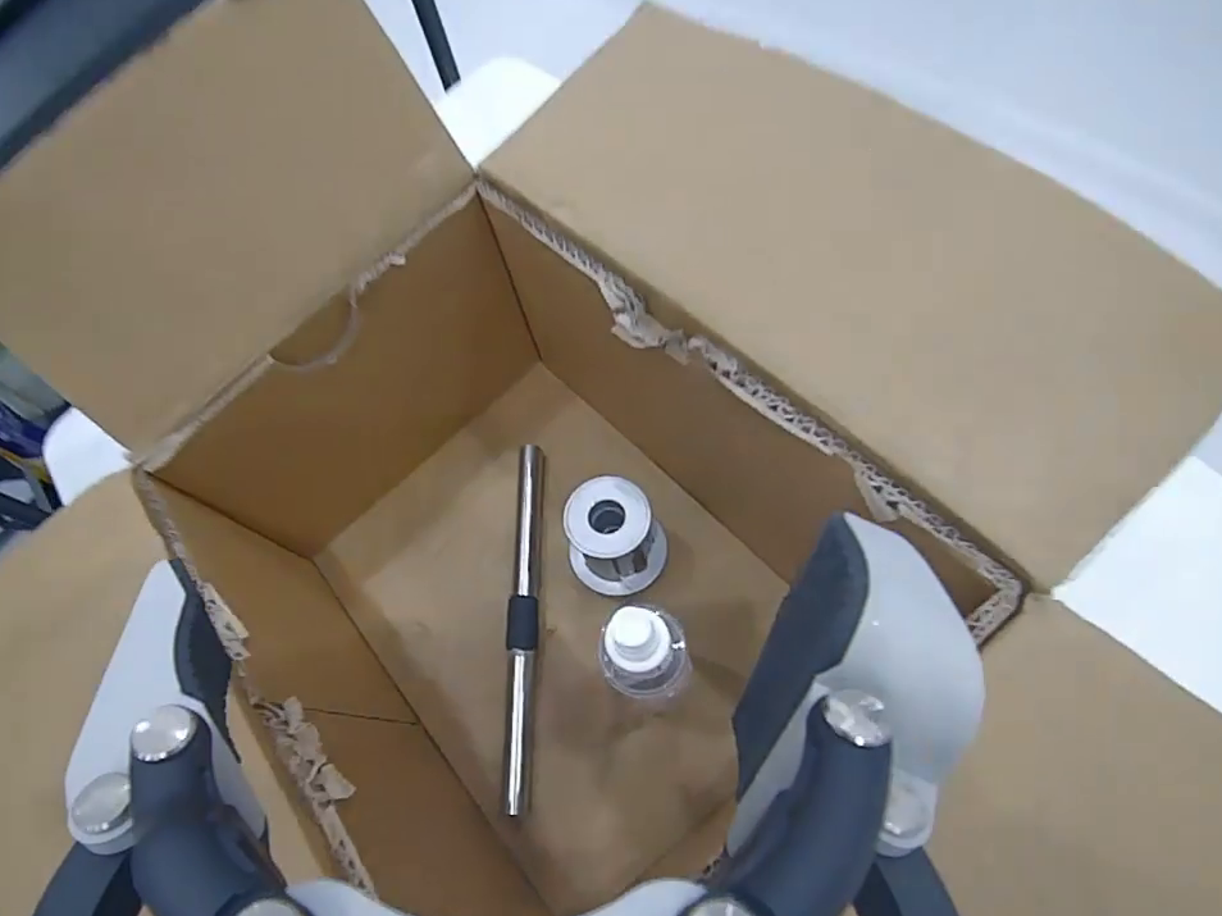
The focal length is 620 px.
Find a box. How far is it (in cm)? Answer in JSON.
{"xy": [728, 278], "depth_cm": 24.6}
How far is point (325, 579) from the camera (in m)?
0.42
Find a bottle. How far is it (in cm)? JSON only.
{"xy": [642, 654], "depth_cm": 29.3}
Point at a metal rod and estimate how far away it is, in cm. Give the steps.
Pixel: (523, 607)
Opposite edges: (518, 816), (527, 445)
Span in pixels = √((527 - 518)² + (816 - 445)²) = 371 px
Physical span ≈ 21.6 cm
Distance = focal length × physical span / span in pixels = 620 × 21.6 / 371 = 36.1 cm
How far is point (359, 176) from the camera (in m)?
0.29
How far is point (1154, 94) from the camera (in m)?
1.04
